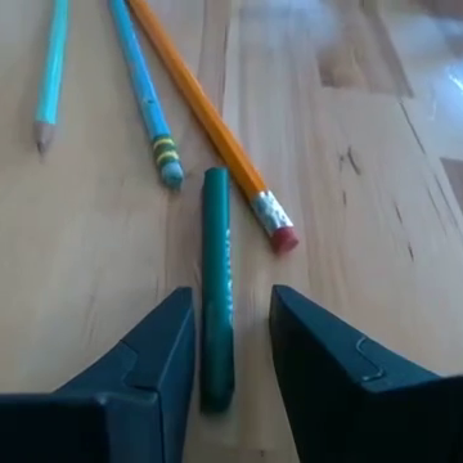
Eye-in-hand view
Question: In the camera view, which way is the orange pencil at pixel (272,214) from the blue pencil at pixel (165,154): left or right?
Answer: right

Question: Seen from the wrist camera, is moving the teal pencil at pixel (54,66) toward the orange pencil at pixel (272,214) a move to the right or to the left?
Answer: right

Question: Moving 0.03 meters along the pointing direction, do the gripper's fingertips undershoot the teal pencil at pixel (54,66)?
Answer: yes

